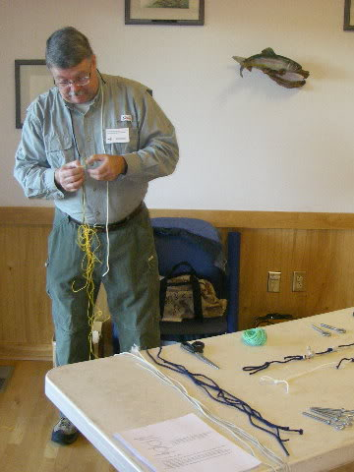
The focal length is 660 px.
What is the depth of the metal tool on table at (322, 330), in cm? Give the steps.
Edge pixels: (311, 325), (330, 336)
Real span ≈ 6.5 cm
Apparent span = √((330 − 311)² + (336 − 325)²) = 22 px
Distance from the camera = focal length × real span / apparent span = 660 × 6.5 / 22 = 195.0 cm
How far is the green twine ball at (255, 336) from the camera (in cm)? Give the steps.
Edge pixels: (241, 336), (267, 336)
Real span ≈ 7.2 cm
Apparent span = 267 − 241 = 26 px
Distance from the camera = focal length × real span / apparent span = 660 × 7.2 / 26 = 182.8 cm
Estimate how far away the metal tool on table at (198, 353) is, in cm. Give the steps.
Edge pixels: (180, 343), (219, 367)
Real span ≈ 12.4 cm
Apparent span = √((219 − 180)² + (367 − 343)²) = 46 px
Distance from the camera = focal length × real span / apparent span = 660 × 12.4 / 46 = 177.9 cm
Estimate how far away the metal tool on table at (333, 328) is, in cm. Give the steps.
Edge pixels: (320, 325), (346, 332)
Real span ≈ 8.2 cm
Apparent span = √((346 − 320)² + (332 − 325)²) = 27 px
Distance from the camera = focal length × real span / apparent span = 660 × 8.2 / 27 = 200.4 cm
